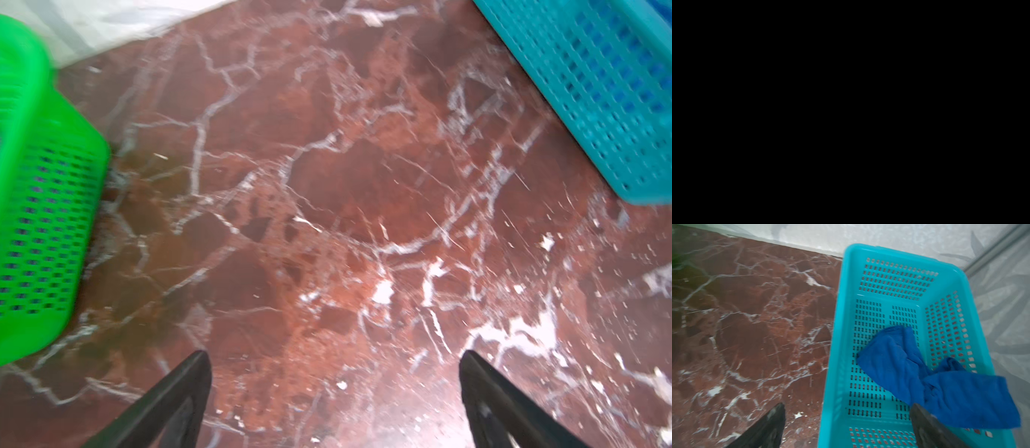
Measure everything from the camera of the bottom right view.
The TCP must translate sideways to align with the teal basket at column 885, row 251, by 8.3 cm to the right.
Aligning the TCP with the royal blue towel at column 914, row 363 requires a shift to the right.
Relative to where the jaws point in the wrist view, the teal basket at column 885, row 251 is 11.8 cm up.
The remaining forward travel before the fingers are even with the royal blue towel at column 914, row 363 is 15.2 cm.
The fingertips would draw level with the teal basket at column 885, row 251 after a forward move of 24.3 cm.
